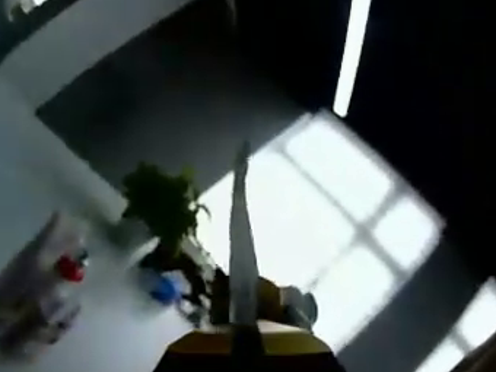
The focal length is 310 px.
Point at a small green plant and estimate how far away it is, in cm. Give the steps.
Position in the image: (162, 200)
Edges: (136, 169), (191, 234)
Size in pixels = √((191 - 136)² + (234 - 169)²) = 85 px
Real size ≈ 32.4 cm
Depth = focal length × real size / size in pixels = 310 × 32.4 / 85 = 118.2 cm
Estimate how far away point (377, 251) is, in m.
2.290
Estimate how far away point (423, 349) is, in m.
1.911
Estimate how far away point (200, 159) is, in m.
2.784
